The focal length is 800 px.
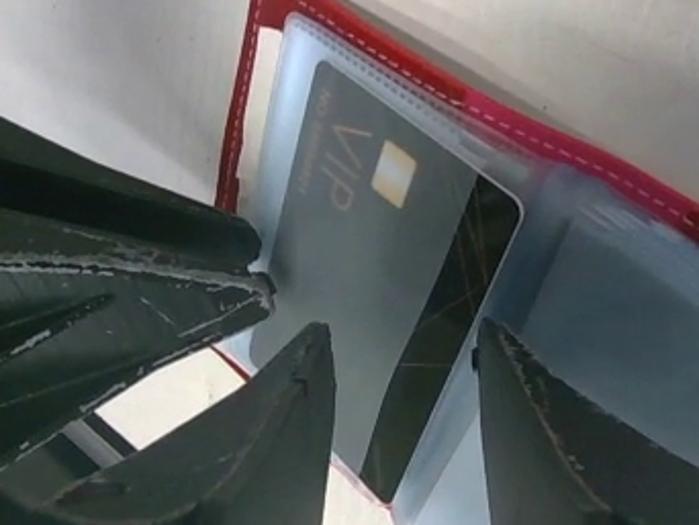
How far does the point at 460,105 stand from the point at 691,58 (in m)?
0.043

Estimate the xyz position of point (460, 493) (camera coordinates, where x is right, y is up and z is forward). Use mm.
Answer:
(25, -52, 178)

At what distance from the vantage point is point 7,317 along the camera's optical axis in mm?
165

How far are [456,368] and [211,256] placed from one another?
0.061m

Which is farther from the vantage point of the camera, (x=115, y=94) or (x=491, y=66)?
(x=115, y=94)

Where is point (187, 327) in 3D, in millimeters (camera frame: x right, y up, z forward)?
(-36, -15, 182)

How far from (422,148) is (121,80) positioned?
0.103 meters

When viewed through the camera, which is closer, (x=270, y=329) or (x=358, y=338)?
(x=358, y=338)

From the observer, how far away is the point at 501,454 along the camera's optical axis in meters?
0.130

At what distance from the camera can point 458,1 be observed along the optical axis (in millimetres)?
146

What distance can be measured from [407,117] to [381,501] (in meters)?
0.097

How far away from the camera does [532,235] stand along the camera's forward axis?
14.7 cm

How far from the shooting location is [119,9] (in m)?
0.212

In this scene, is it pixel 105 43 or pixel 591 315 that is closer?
pixel 591 315

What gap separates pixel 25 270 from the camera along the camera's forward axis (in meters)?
0.155

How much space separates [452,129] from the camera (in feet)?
0.496

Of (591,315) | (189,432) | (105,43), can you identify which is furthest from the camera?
(105,43)

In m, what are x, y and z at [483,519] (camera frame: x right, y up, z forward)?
(0.030, -0.057, 0.177)

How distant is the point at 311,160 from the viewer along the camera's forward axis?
179 mm

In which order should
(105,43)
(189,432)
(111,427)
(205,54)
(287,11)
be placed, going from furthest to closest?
(111,427) > (105,43) > (205,54) > (287,11) > (189,432)

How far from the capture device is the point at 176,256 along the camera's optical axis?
17.3 cm

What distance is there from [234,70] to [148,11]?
3.3 cm
